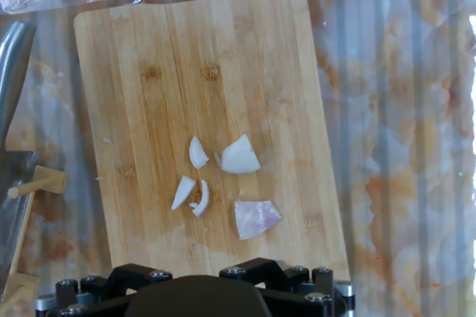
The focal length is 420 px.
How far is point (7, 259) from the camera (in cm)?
42.6
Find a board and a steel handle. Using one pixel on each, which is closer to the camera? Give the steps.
Board: pixel (199, 67), depth ≈ 43.0 cm
Steel handle: pixel (5, 78), depth ≈ 34.8 cm
Compare the depths: 34.8 < 43.0
Closer to the camera: steel handle
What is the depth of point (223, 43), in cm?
43.0
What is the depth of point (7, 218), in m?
0.40
